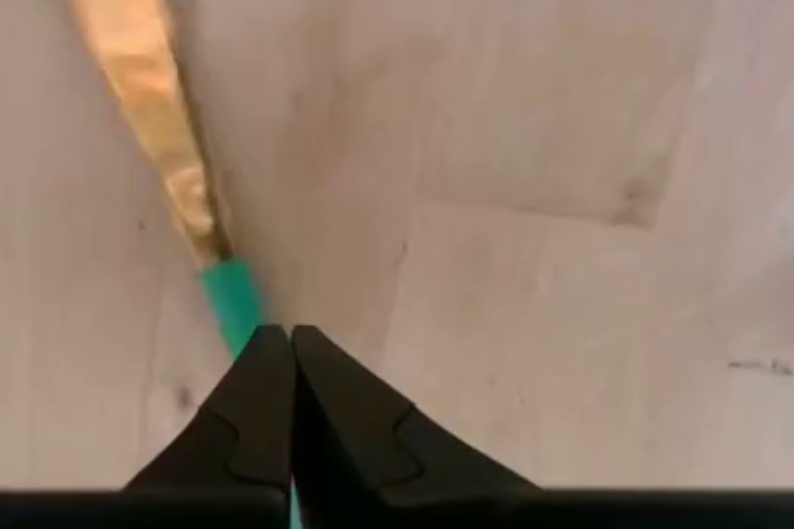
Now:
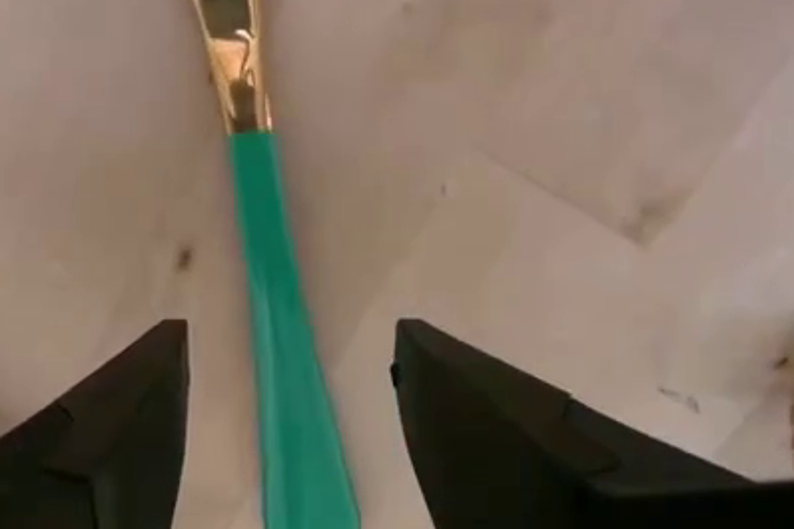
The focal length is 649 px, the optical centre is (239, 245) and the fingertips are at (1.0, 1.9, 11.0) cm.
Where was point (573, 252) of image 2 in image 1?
[569, 260]
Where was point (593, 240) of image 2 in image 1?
[587, 239]
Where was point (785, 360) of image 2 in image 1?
out of view
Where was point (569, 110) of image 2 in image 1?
[501, 128]
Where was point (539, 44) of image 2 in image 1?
[441, 79]
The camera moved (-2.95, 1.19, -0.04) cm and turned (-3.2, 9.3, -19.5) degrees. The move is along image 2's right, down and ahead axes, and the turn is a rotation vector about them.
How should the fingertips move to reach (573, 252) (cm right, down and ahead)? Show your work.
In image 1: (569, 260)
Lens distortion: small
With the camera's turn undone = (569, 260) rotated by (3.2, -9.3, 19.5) degrees = (430, 310)
Shift in x = 430 − 573 = -143 px
Pixels from centre = 430 − 239 = 191 px
Depth = (focal length × move right − pixels from centre × move ahead) ÷ shift = (649 × (-2.95) − 191 × (-0.04)) ÷ (-143) = (-1914.55 − (-7.64)) ÷ (-143) = -1906.91 ÷ (-143) = 13.3 cm
Right of the camera = (x − centre x) × depth ÷ focal length = (573 − 239) × 13.3 ÷ 649 = 6.8 cm
Down from the camera = (y − centre y) × depth ÷ focal length = (252 − 245) × 13.3 ÷ 649 = 0.1 cm
From the fingertips = (right, down, depth) − fingertips = (6.8, 0.1, 13.3) − (1.0, 1.9, 11.0) = (5.8, -1.8, 2.3) cm
Between the fingers? no
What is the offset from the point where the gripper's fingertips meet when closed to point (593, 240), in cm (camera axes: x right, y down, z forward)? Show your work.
In image 1: (587, 239)
Lens distortion: small
With the camera's turn undone = (587, 239) rotated by (3.2, -9.3, 19.5) degrees = (452, 296)
Shift in x = 452 − 593 = -141 px
Pixels from centre = 452 − 239 = 213 px
Depth = (focal length × move right − pixels from centre × move ahead) ÷ shift = (649 × (-2.95) − 213 × (-0.04)) ÷ (-141) = (-1914.55 − (-8.52)) ÷ (-141) = -1906.03 ÷ (-141) = 13.5 cm
Right of the camera = (x − centre x) × depth ÷ focal length = (593 − 239) × 13.5 ÷ 649 = 7.4 cm
Down from the camera = (y − centre y) × depth ÷ focal length = (240 − 245) × 13.5 ÷ 649 = -0.1 cm
From the fingertips = (right, down, depth) − fingertips = (7.4, -0.1, 13.5) − (1.0, 1.9, 11.0) = (6.4, -2.0, 2.5) cm
Between the fingers? no
